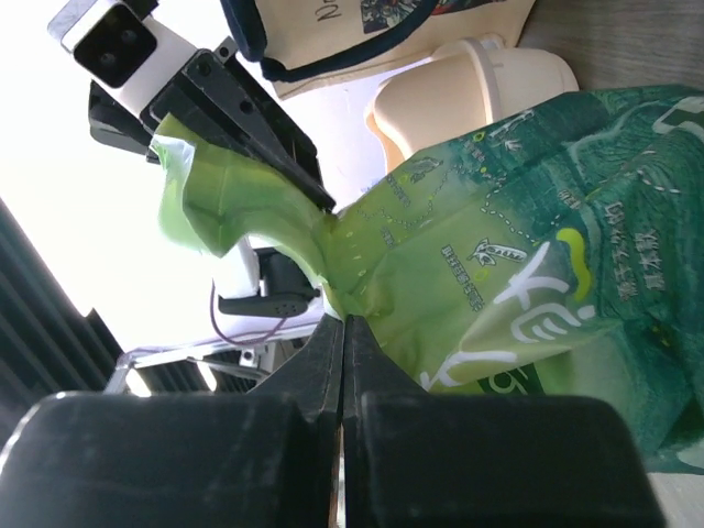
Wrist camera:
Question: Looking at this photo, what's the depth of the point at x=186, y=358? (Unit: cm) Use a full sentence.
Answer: The distance between the lens and the point at x=186, y=358 is 109.4cm.

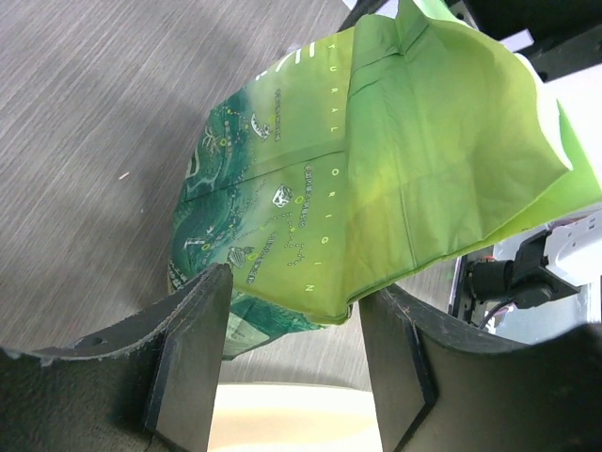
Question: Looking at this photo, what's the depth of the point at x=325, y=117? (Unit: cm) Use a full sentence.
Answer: The distance between the lens and the point at x=325, y=117 is 19.3cm.

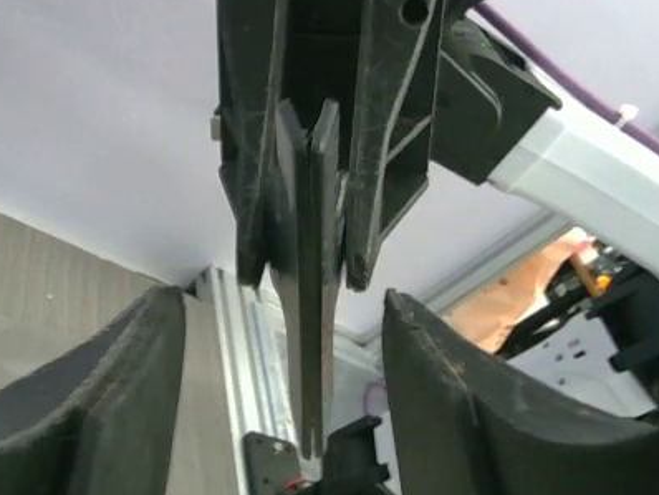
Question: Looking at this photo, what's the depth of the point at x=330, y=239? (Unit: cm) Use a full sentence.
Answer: The distance between the lens and the point at x=330, y=239 is 13.4cm.

